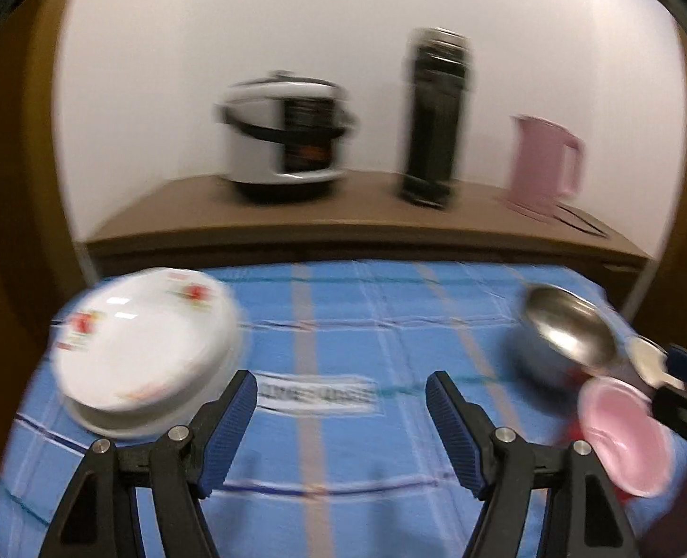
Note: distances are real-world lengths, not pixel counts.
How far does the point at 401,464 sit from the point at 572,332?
0.234 metres

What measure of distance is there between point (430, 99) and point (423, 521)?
1.711ft

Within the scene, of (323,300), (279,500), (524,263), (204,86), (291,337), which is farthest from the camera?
(204,86)

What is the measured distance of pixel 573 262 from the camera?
47.9cm

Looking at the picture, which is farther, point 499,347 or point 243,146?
point 243,146

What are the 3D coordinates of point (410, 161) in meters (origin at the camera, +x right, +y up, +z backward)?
(0.119, 0.211, -0.480)

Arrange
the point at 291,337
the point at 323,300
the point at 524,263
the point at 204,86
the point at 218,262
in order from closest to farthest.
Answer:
1. the point at 291,337
2. the point at 323,300
3. the point at 218,262
4. the point at 524,263
5. the point at 204,86

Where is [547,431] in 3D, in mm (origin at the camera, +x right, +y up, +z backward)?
(169, -121, -169)

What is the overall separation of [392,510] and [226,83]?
835mm

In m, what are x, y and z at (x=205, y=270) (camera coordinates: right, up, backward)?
(-0.179, 0.013, -0.347)

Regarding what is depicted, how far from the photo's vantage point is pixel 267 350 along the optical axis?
0.236 metres

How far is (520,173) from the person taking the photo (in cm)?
53.8

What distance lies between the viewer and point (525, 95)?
25.67 inches

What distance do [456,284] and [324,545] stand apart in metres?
0.320

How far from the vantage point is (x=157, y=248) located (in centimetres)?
35.7

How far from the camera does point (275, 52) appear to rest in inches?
21.58

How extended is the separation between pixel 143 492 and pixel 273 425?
106 mm

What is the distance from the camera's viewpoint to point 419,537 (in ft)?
0.360

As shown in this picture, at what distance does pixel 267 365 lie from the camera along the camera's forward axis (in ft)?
0.727

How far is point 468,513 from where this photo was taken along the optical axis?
12.0cm

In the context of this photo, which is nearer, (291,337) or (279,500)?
(279,500)

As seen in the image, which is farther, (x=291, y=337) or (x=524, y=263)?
(x=524, y=263)

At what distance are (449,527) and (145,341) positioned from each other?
289 millimetres
